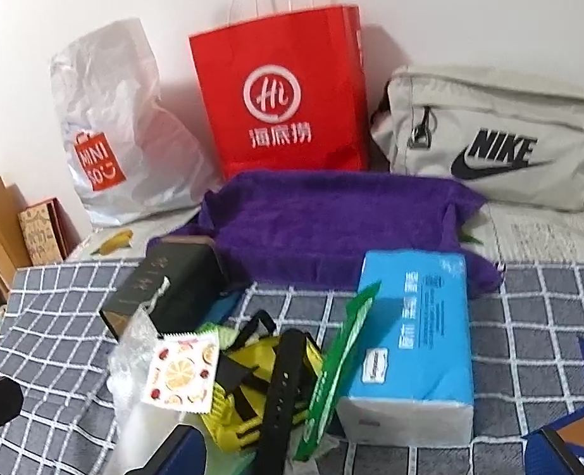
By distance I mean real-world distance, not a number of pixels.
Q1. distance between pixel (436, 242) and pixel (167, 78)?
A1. 58.4 cm

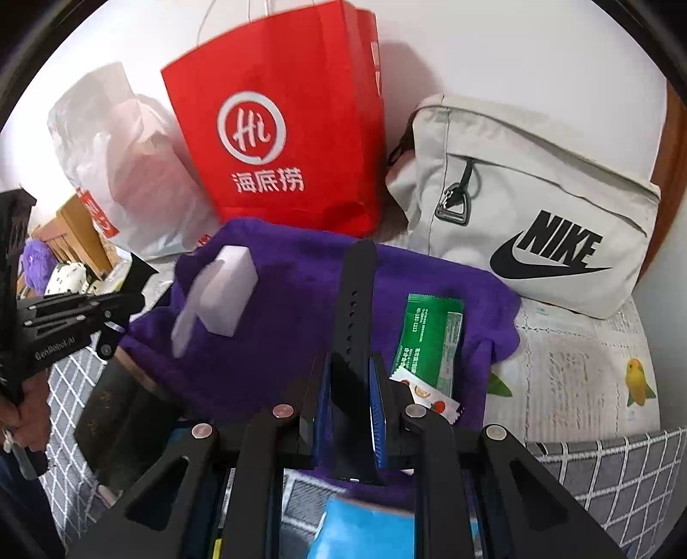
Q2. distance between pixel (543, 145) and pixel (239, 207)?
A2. 35.8 cm

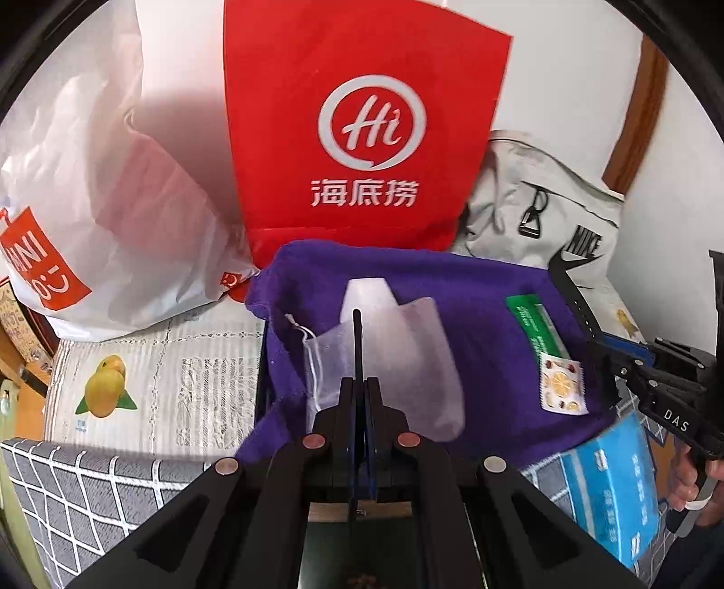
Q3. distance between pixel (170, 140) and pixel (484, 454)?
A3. 46.0 cm

